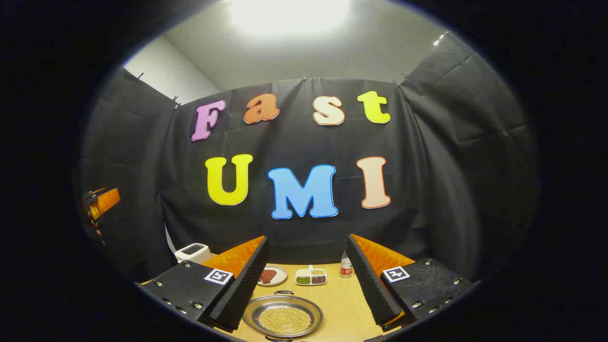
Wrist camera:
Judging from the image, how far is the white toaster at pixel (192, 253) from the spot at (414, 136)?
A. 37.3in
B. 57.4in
B
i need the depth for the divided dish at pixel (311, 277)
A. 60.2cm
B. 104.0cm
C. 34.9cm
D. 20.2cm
A
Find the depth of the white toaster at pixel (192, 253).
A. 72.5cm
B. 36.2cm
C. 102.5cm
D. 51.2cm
D
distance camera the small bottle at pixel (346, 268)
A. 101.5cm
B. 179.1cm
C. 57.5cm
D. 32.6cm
C
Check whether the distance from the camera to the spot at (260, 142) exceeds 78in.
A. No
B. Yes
A
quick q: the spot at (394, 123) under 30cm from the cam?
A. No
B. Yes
A
